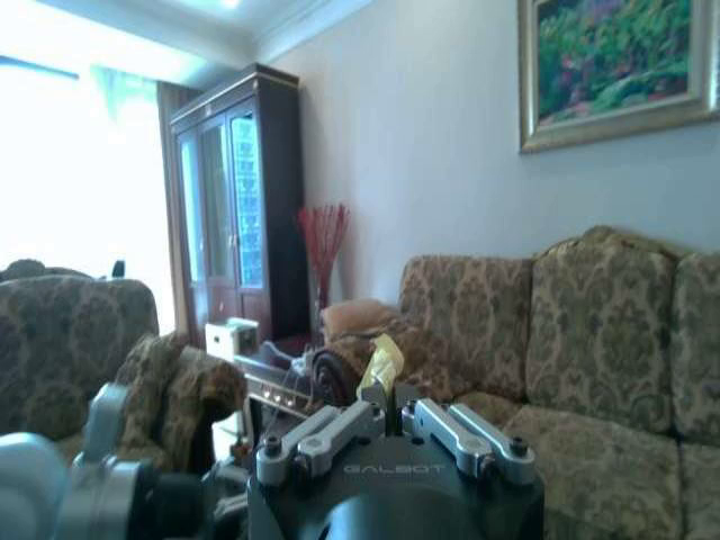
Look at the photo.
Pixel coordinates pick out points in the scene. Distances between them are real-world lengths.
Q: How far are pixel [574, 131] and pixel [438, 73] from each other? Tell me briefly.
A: That's roughly 0.86 m.
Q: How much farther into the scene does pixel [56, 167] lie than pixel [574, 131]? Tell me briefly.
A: I'd say 1.66 m.
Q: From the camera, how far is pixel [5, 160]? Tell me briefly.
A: It's roughly 3.23 m from the lens.
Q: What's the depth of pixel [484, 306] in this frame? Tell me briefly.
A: I'd say 1.87 m.
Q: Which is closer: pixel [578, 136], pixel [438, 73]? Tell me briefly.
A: Pixel [578, 136], by the look of it.
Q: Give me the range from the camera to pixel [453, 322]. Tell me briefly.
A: It's roughly 1.96 m from the lens.
